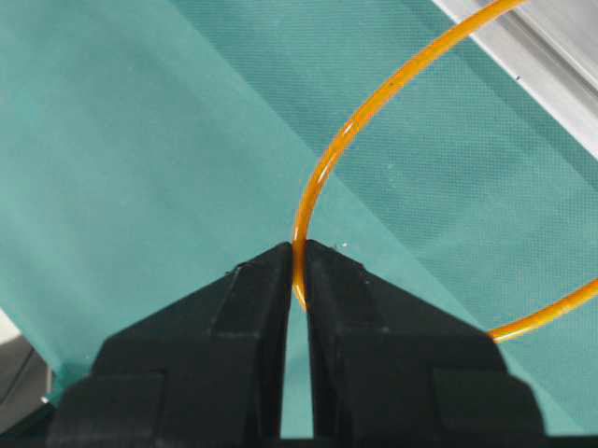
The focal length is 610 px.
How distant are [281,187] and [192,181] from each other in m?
0.051

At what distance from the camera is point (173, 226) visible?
13.24 inches

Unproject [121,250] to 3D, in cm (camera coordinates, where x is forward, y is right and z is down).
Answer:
(35.5, -10.1, 1.0)

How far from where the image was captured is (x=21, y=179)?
1.197ft

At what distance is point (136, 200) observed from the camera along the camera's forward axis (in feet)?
1.116

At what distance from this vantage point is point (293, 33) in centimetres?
28.1

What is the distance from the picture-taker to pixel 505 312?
0.927 ft

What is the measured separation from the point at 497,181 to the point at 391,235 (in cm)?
5.5

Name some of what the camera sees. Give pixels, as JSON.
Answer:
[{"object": "rubber", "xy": [374, 103]}]

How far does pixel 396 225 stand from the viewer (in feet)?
0.950

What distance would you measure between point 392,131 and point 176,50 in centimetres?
11.7

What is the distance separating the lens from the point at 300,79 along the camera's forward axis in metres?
0.286

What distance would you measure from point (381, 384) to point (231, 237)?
25.6cm

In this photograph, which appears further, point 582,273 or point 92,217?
point 92,217

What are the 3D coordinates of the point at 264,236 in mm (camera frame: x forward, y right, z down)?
(317, -16, 2)

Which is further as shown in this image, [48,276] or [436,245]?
[48,276]

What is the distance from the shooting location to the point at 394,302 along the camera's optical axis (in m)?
0.098

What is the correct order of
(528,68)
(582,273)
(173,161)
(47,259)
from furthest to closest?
1. (47,259)
2. (173,161)
3. (582,273)
4. (528,68)
